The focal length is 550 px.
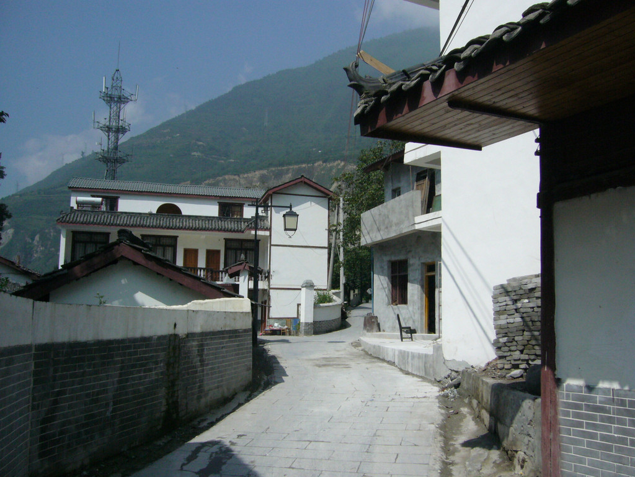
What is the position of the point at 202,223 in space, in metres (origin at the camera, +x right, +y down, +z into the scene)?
(-6.82, -0.86, 32.59)

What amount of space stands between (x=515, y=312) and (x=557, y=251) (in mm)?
3600

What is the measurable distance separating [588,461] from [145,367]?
4.86 meters

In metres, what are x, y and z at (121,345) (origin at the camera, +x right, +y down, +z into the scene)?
(-2.21, 1.21, 6.22)

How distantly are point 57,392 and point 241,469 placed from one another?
7.33ft

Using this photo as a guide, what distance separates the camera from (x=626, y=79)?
421cm

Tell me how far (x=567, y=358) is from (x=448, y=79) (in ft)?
8.71

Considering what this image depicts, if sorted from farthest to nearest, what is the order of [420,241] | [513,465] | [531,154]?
1. [420,241]
2. [531,154]
3. [513,465]

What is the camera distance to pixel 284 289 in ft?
104

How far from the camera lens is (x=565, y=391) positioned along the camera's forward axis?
484 centimetres

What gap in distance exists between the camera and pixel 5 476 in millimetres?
3988

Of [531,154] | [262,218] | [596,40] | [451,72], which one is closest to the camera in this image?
[596,40]

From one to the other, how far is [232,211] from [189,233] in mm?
4697

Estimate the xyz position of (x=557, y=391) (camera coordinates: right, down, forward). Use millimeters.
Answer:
(2139, 1364, 4906)

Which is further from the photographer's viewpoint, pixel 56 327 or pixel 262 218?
pixel 262 218

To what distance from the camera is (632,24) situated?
3.41 meters

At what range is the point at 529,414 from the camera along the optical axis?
555 cm

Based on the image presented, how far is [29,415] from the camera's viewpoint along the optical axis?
4.59 m

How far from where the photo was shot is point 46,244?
7481 centimetres

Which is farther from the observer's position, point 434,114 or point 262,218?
point 262,218

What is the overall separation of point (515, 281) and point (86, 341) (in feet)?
20.7

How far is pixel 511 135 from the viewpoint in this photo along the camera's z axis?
18.9 ft

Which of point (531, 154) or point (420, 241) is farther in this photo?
point (420, 241)
